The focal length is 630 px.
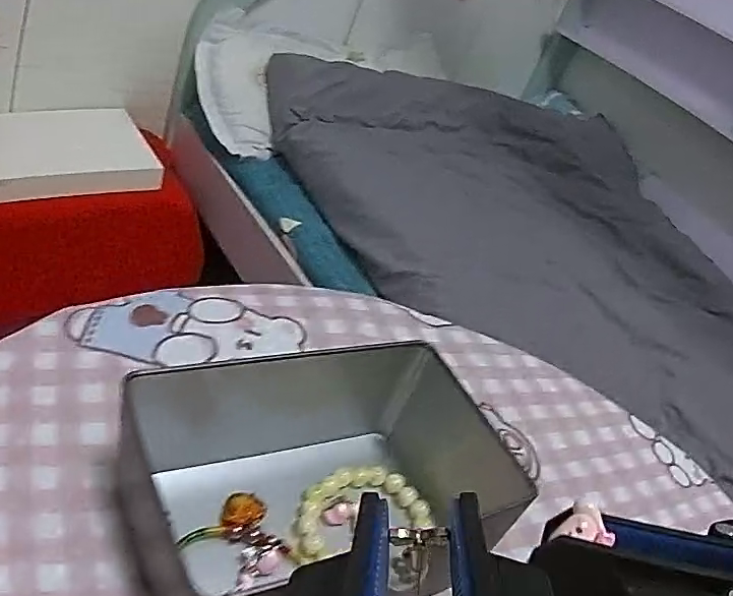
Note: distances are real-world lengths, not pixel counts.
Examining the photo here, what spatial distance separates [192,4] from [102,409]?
121.1cm

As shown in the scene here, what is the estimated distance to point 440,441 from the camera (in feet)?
0.936

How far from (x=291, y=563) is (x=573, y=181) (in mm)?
1346

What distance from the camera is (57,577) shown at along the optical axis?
0.674 ft

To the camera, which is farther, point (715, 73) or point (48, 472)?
point (715, 73)

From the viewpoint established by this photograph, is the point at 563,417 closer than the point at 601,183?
Yes

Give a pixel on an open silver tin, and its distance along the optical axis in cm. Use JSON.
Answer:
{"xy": [252, 396], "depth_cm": 25.7}

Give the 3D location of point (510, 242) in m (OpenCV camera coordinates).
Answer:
(0.246, -0.097, 1.061)

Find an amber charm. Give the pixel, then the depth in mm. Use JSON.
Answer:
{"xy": [239, 510], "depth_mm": 254}

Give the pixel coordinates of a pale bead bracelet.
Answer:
(354, 492)

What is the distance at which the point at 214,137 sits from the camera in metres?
1.207

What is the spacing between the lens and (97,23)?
45.16 inches

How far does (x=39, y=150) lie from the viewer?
1.055 m

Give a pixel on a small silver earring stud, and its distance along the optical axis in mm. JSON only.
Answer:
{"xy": [415, 540], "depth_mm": 126}

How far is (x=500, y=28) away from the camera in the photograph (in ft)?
5.650

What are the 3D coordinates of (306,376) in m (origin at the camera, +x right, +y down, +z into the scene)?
(-0.025, 0.033, 0.264)

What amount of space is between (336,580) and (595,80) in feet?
6.660

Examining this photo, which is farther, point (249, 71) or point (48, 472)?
point (249, 71)

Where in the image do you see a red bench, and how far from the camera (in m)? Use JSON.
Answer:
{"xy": [8, 258], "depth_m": 0.979}

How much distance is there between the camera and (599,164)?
158.1cm

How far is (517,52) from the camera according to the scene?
1819 mm

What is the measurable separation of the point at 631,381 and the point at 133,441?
31.75 inches
